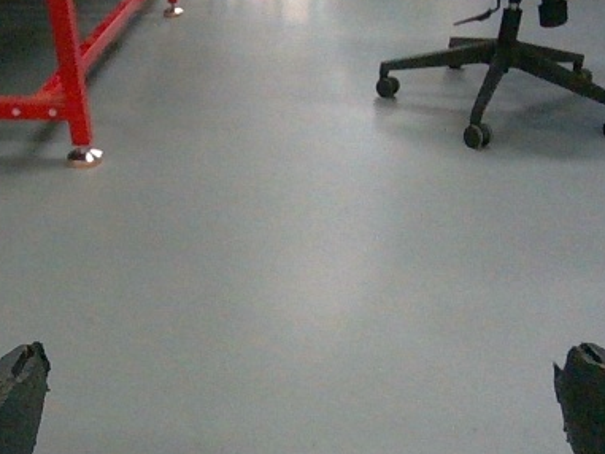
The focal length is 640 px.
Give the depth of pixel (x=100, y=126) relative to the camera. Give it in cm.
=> Maybe 159.5 cm.
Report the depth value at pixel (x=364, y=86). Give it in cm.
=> The camera is 192.1 cm from pixel (x=364, y=86).
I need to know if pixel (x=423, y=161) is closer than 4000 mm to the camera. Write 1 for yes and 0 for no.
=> 1
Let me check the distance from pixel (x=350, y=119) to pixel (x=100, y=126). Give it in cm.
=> 65.0 cm
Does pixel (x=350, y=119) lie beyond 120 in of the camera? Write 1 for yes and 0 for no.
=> 0
